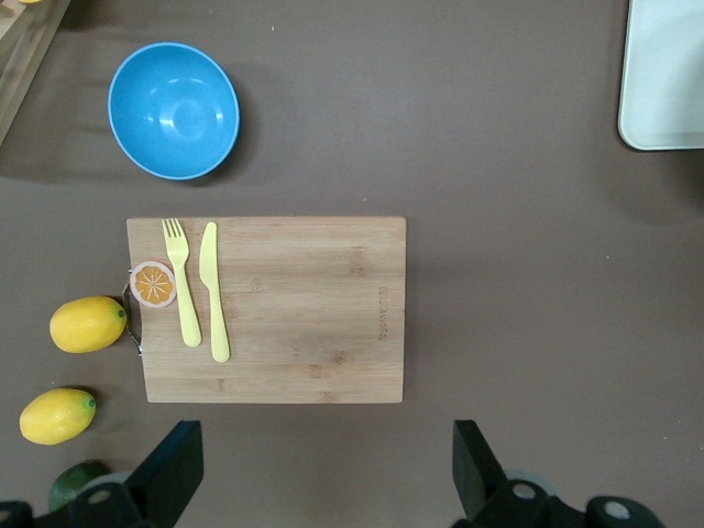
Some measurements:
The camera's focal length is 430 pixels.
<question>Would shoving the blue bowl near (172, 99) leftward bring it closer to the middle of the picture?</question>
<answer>no</answer>
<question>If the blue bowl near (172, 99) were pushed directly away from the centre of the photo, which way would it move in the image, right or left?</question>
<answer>left</answer>
